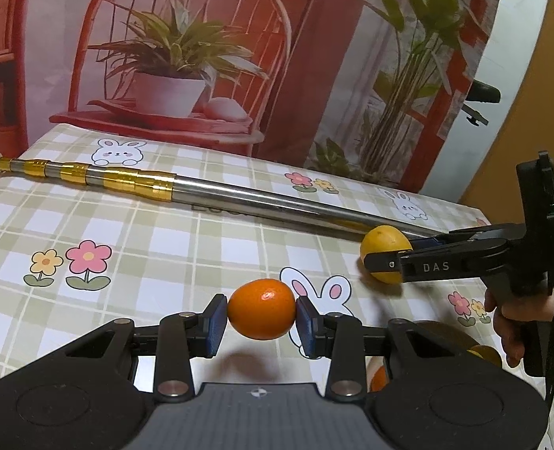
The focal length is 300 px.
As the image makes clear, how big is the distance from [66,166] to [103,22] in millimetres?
309

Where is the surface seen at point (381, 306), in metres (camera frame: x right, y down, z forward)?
(0.098, 0.075, 0.256)

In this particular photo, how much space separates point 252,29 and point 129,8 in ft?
0.71

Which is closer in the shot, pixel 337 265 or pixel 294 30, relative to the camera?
pixel 337 265

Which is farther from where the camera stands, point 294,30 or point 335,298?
point 294,30

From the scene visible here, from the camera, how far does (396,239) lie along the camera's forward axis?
0.27m

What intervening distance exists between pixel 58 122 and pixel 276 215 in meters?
0.48

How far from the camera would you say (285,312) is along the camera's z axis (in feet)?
0.44

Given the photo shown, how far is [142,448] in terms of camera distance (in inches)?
1.48

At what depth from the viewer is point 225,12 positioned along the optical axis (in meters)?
0.40

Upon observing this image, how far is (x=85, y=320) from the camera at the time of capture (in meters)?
0.16

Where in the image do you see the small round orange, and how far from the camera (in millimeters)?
(262, 309), 131 millimeters

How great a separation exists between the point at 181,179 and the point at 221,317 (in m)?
0.19

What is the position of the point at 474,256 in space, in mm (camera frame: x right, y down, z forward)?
(147, 22, 182)

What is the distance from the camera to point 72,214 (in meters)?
0.22

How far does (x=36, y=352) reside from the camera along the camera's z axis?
4.96 inches

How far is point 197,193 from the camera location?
0.28 m
